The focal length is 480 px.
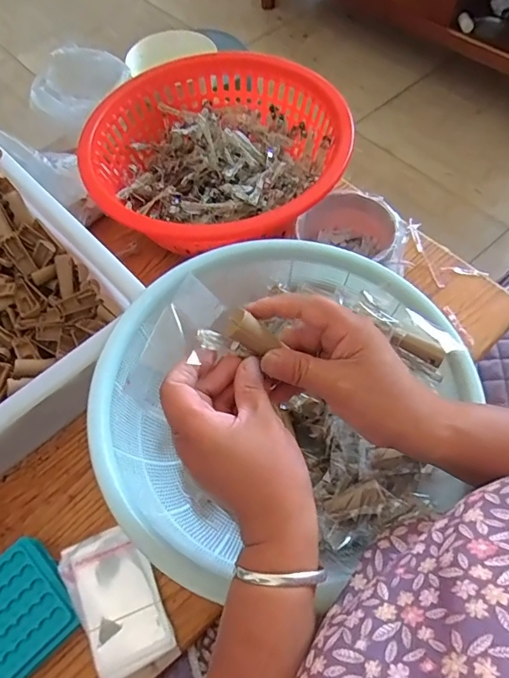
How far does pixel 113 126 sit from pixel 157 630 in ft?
1.922

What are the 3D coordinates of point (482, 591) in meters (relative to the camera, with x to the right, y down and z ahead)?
(0.100, 0.110, 0.209)

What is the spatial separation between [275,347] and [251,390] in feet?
0.125

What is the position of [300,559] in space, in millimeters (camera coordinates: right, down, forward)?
(27, 127, 277)

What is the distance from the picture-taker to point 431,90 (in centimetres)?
161.8

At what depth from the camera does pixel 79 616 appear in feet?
1.380

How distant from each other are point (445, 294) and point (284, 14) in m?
1.738

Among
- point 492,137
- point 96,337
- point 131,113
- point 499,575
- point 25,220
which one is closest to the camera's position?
point 499,575

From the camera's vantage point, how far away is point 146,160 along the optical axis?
687 mm

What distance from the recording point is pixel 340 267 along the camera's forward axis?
49.4 centimetres

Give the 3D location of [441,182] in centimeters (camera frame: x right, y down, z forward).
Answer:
(55.1, -46.1, 141.3)

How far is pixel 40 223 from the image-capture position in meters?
0.542

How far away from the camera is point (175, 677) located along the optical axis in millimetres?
424

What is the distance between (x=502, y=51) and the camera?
1378mm

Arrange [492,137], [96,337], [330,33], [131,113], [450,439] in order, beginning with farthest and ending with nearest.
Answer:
[330,33]
[492,137]
[131,113]
[96,337]
[450,439]

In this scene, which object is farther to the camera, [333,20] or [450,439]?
[333,20]

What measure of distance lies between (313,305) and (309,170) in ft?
1.203

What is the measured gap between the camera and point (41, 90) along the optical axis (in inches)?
26.97

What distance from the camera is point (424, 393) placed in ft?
1.069

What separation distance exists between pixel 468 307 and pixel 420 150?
1073mm

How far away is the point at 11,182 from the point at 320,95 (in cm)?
39.7

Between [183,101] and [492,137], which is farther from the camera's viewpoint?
[492,137]

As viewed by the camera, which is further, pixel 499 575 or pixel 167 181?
pixel 167 181
